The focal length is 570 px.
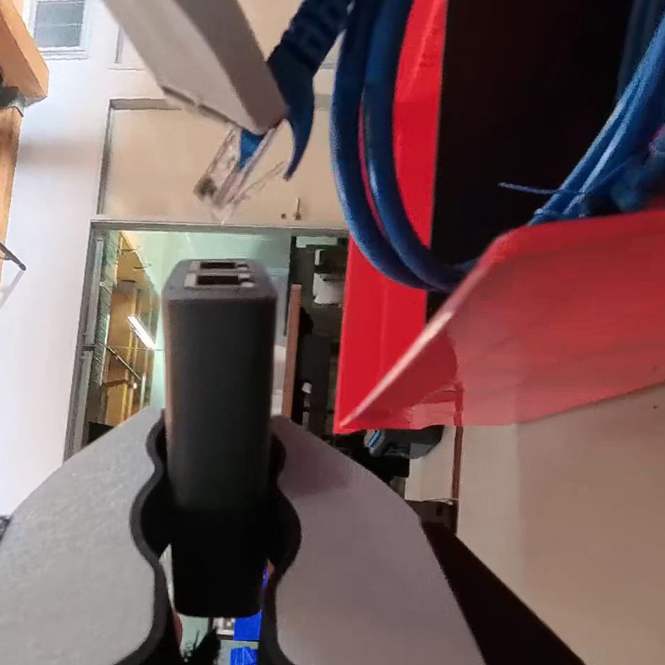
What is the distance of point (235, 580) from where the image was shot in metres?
0.093

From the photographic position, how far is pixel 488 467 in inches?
15.53

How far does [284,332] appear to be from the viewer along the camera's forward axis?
263.5 cm

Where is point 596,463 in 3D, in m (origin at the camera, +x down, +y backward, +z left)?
(0.062, -0.268, -0.109)

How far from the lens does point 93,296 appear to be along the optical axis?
4164mm

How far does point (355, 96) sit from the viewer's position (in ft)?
0.386

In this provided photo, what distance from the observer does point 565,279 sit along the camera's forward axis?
0.112 meters

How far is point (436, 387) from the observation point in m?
0.211

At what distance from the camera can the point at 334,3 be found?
0.111 metres

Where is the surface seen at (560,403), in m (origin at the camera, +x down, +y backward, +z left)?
(0.036, -0.269, -0.093)

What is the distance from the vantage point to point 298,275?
4.418m
